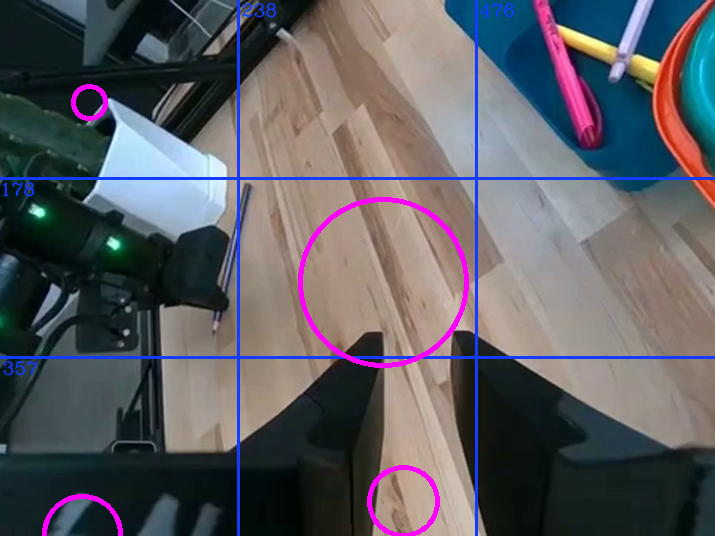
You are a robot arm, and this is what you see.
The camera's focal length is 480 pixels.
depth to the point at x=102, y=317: 14.8 inches
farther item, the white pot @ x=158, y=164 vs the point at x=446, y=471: the white pot @ x=158, y=164
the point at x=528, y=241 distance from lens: 12.2 inches
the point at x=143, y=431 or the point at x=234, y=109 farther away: the point at x=234, y=109
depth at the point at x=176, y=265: 15.8 inches
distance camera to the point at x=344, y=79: 19.8 inches
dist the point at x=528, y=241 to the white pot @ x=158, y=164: 15.6 inches
